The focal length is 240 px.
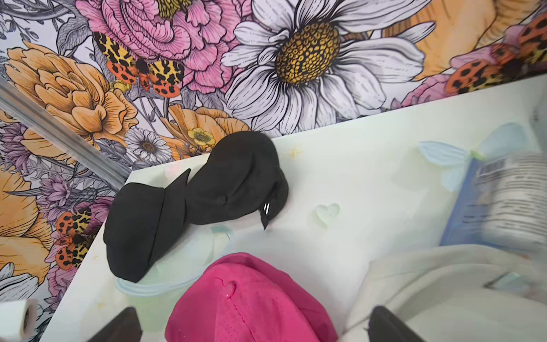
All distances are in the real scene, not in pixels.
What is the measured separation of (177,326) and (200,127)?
0.35 m

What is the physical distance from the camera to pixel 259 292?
0.802ft

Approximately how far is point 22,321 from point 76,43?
396 millimetres

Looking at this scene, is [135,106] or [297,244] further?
[135,106]

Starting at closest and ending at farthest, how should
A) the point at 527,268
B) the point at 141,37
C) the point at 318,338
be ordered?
the point at 527,268
the point at 318,338
the point at 141,37

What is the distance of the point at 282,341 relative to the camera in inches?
8.70

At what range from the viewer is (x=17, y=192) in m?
0.46

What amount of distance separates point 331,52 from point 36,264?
0.71m

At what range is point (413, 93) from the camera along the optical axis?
408mm

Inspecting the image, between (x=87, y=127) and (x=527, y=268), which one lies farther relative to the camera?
(x=87, y=127)

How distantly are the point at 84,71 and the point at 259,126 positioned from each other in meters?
0.34

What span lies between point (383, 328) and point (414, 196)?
0.27m

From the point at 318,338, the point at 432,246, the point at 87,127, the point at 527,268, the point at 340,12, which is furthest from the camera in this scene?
the point at 87,127

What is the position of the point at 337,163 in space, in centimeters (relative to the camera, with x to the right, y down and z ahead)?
(10.2, -1.0, 39.2)

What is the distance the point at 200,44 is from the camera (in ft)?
1.21

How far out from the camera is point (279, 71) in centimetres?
39.0

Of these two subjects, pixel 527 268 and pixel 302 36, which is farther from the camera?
pixel 302 36

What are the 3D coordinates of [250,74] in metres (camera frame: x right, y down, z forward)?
(-0.041, -0.148, 0.397)

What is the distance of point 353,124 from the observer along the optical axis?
42.4 centimetres

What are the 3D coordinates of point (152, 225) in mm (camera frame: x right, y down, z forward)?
(-231, 96, 427)

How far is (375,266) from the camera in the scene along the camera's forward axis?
9.35 inches

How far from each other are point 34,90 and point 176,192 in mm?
377

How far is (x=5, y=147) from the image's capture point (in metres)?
0.46
